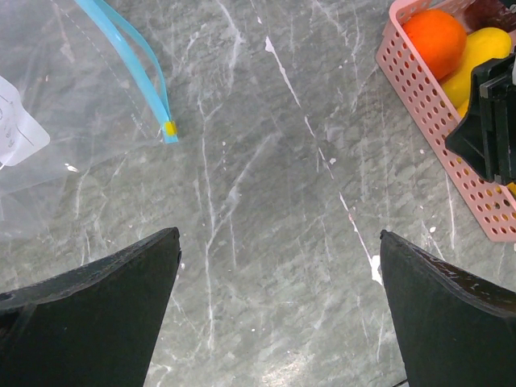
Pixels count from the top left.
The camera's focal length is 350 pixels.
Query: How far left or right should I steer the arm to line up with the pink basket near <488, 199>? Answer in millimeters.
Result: 213 mm right
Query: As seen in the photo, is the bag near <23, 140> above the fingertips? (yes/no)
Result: Yes
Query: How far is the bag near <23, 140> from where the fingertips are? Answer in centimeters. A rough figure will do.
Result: About 25 cm
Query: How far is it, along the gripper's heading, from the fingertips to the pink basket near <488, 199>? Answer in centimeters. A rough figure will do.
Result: About 15 cm
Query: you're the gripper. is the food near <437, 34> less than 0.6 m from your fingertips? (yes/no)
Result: Yes
